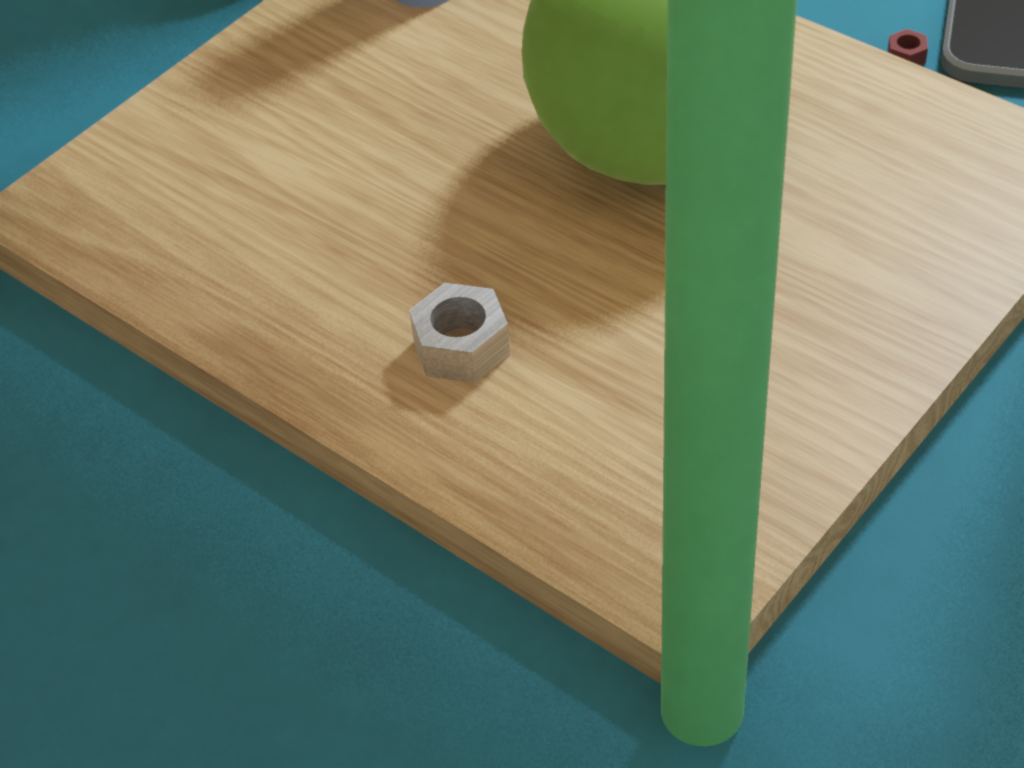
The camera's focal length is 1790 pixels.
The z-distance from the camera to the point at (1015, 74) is 61.1 cm.
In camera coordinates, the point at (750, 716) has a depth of 45.9 cm.
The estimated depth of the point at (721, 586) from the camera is 40.2 cm.
